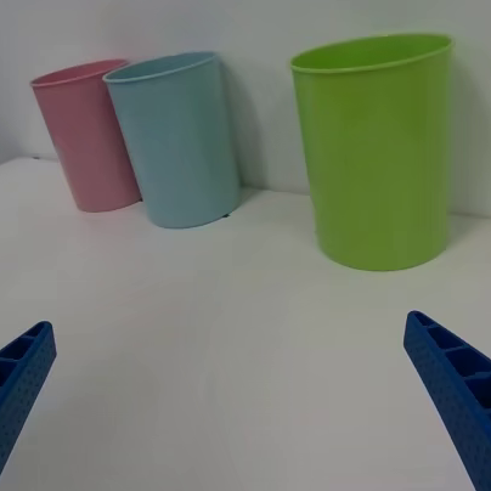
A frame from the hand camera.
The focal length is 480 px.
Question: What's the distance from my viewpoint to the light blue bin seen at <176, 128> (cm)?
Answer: 60.7

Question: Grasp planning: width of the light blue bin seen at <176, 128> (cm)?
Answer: 14.0

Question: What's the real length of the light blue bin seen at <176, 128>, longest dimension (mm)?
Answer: 249

